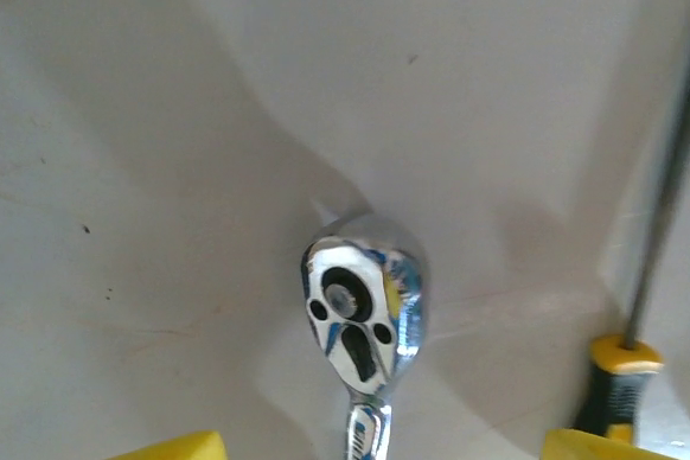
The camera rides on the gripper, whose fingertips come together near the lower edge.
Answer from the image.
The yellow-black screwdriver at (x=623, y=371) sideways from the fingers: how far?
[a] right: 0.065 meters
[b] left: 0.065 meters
a
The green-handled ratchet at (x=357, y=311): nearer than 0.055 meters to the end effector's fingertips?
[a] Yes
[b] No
a
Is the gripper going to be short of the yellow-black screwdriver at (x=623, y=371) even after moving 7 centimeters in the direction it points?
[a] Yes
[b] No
b
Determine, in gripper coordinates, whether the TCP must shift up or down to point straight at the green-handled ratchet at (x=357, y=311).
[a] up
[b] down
a
